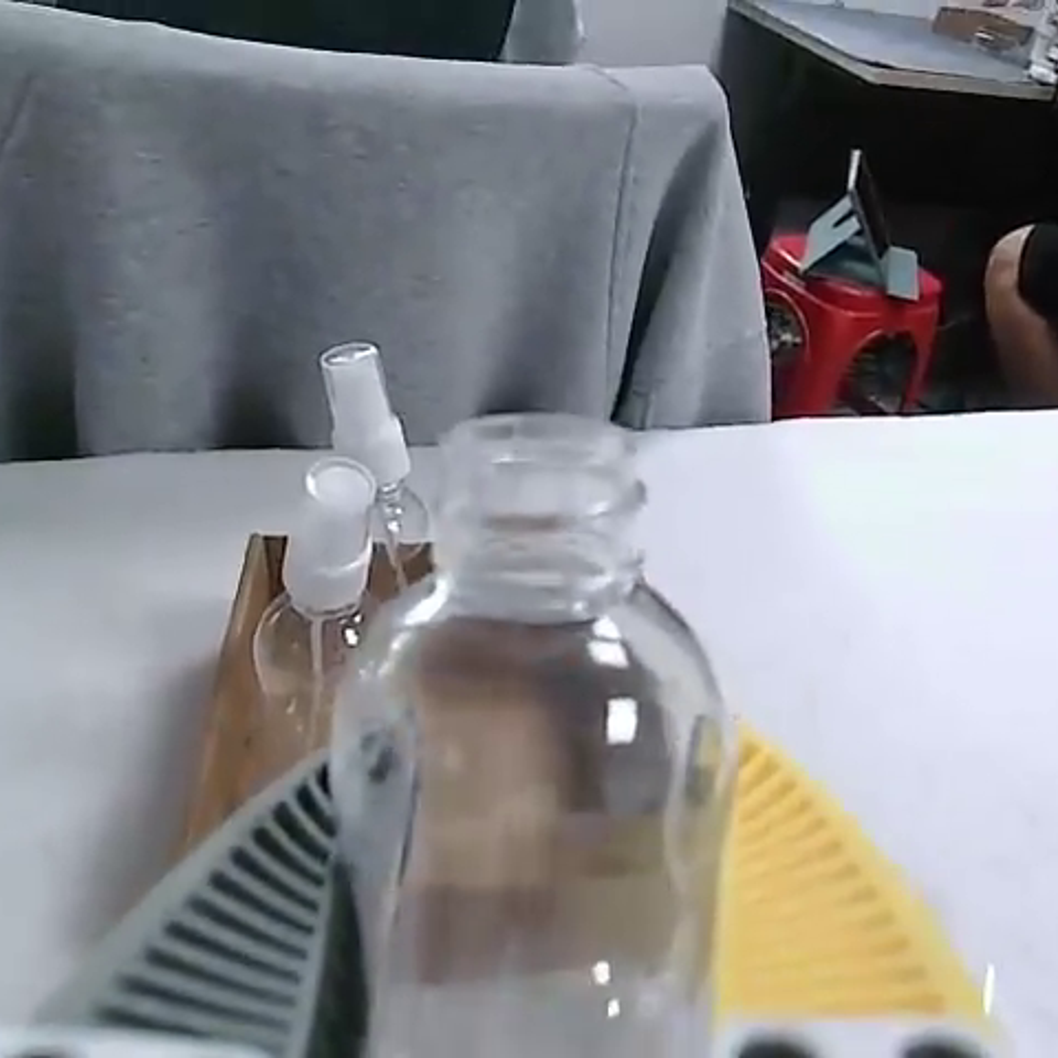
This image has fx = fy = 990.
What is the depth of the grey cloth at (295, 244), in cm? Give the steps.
Real span ≈ 18.9 cm
Endpoints: (295, 49), (295, 446)
Span in pixels = 446 − 49 = 397 px
Depth = focal length × real span ÷ span in pixels = 990 × 18.9 ÷ 397 = 47.1 cm
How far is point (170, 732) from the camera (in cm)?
36.4
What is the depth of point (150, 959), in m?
0.087
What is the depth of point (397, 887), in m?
0.100
